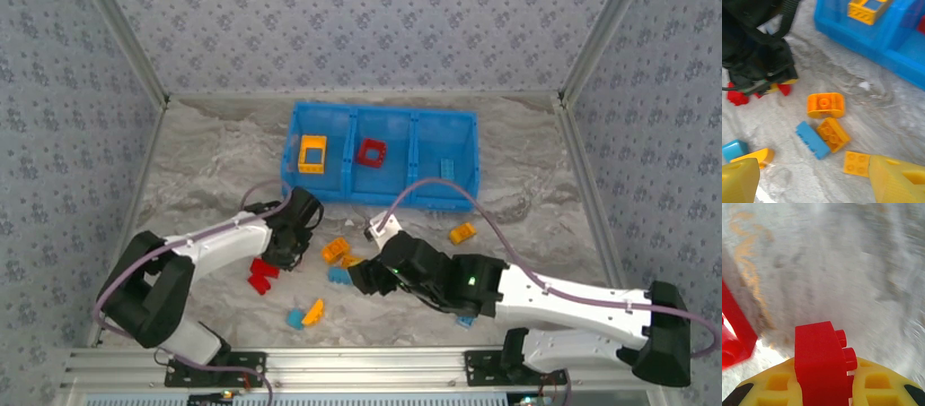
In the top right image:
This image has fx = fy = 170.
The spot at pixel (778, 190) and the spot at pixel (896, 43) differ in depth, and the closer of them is the spot at pixel (778, 190).
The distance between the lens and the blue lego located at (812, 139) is 25.5 centimeters.
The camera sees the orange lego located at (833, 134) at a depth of 26.1 centimeters.
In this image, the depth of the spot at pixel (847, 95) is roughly 31.6 centimeters.
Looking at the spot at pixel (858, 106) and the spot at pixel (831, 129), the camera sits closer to the spot at pixel (831, 129).
